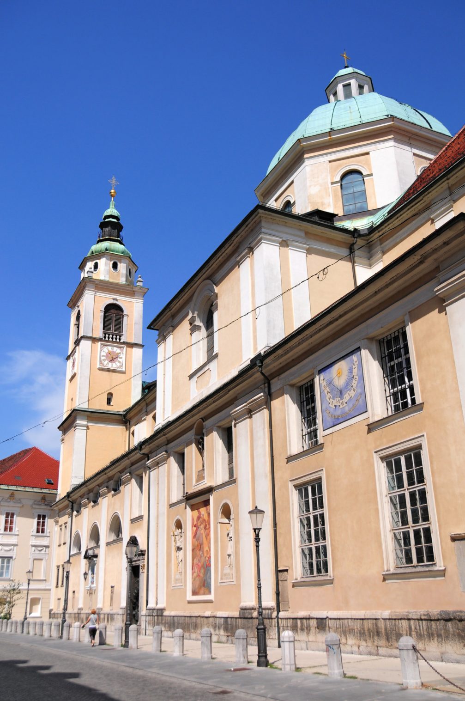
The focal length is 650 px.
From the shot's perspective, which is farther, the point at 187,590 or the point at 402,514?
the point at 187,590

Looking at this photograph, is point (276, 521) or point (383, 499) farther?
point (276, 521)

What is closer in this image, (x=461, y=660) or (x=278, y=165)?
(x=461, y=660)

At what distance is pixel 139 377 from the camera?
43.8 meters

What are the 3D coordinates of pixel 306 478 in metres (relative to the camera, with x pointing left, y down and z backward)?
(-1.85, 3.19, -16.12)

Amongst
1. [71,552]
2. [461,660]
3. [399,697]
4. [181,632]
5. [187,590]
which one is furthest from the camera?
[71,552]

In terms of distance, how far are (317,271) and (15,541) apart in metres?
37.9

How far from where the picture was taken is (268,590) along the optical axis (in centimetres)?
1695

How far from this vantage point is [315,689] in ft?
30.8

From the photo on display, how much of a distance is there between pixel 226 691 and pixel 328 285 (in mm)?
14502

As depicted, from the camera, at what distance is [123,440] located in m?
42.2

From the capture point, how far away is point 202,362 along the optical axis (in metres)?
24.5

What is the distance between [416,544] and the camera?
12422mm

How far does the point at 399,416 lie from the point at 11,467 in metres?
47.8

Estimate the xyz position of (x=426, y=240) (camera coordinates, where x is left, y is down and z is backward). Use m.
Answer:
(-3.88, -2.19, -12.97)

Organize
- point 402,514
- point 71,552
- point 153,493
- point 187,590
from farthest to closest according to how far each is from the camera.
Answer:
point 71,552, point 153,493, point 187,590, point 402,514

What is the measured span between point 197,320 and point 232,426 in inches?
226

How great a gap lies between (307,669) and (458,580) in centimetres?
310

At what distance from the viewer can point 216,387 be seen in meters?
22.3

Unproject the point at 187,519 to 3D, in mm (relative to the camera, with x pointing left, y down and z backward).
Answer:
(1588, 5975, -22969)

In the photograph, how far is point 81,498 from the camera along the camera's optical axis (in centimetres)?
3903

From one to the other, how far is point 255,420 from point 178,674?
8.35 m

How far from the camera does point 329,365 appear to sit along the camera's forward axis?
15977 mm
